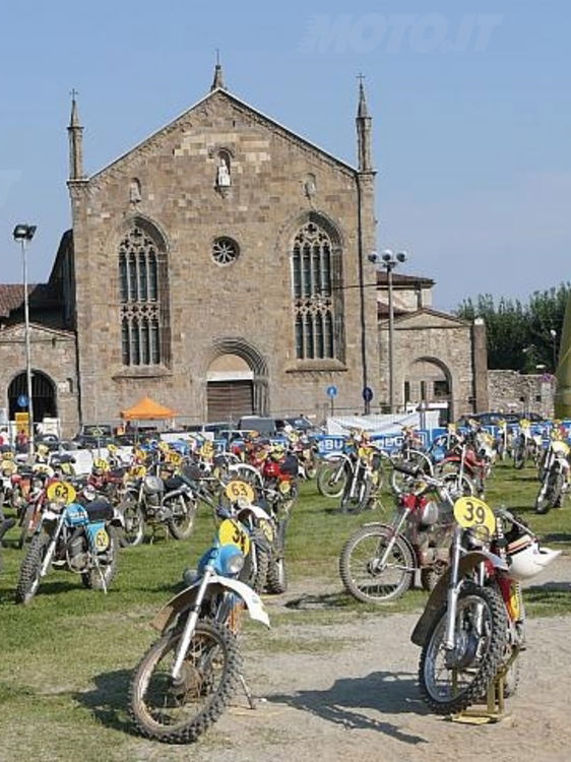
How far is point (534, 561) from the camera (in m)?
8.87
